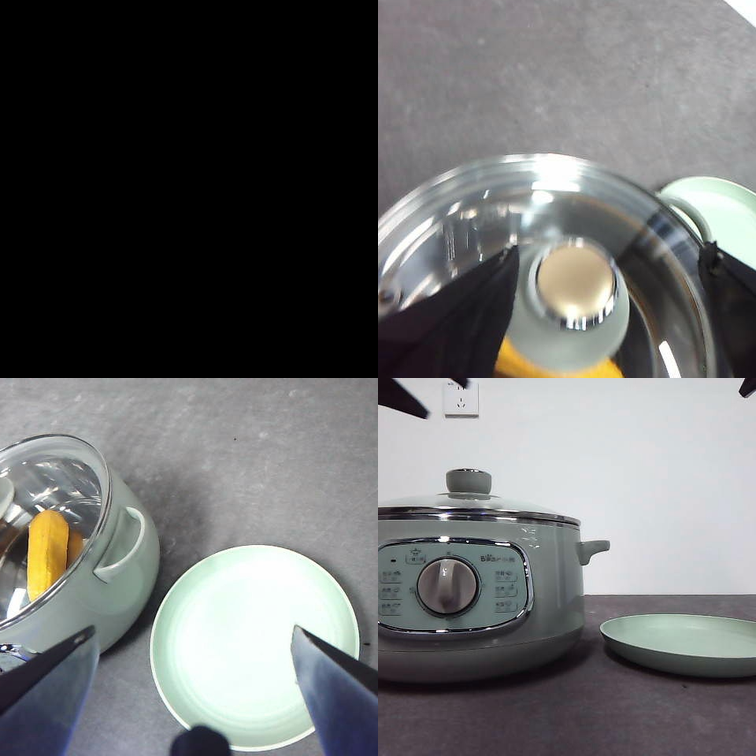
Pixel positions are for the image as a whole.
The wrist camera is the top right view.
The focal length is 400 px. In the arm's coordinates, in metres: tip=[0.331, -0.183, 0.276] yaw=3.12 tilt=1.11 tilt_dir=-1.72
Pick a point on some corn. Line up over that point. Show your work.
Corn: at (530, 371)
Going straight down, the gripper lands at: (566, 354)
Offset right in the picture ≈ -0.016 m
Offset up in the picture ≈ -0.006 m
Picture right, in the arm's axes = (cos(yaw), sin(yaw)) = (cos(3.12), sin(3.12)) = (-1.000, 0.022)
Picture up, in the arm's axes = (-sin(yaw), cos(yaw)) = (-0.022, -1.000)
Move = offset right * picture right + offset up * picture up = -0.016 * (-1.000, 0.022) + (-0.006) * (-0.022, -1.000) = (0.016, 0.006) m
Target = tip + move = (0.331, -0.183) + (0.016, 0.006) = (0.347, -0.177) m
Distance to move = sqrt(0.016^2 + 0.006^2) = 0.017 m
Already lined up (within 0.02 m)? 0.017 < 0.02, so yes
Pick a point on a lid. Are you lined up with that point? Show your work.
Lid: at (543, 254)
Going straight down, the gripper lands at: (566, 354)
Offset right in the picture ≈ -0.019 m
Offset up in the picture ≈ 0.040 m
Picture right, in the arm's axes = (cos(yaw), sin(yaw)) = (cos(3.12), sin(3.12)) = (-1.000, 0.022)
Picture up, in the arm's axes = (-sin(yaw), cos(yaw)) = (-0.022, -1.000)
Move = offset right * picture right + offset up * picture up = -0.019 * (-1.000, 0.022) + 0.040 * (-0.022, -1.000) = (0.018, -0.040) m
Target = tip + move = (0.331, -0.183) + (0.018, -0.040) = (0.349, -0.223) m
Distance to move = sqrt(0.018^2 + (-0.040)^2) = 0.044 m
Lined up (within 0.02 m)? 0.044 >= 0.02, so no
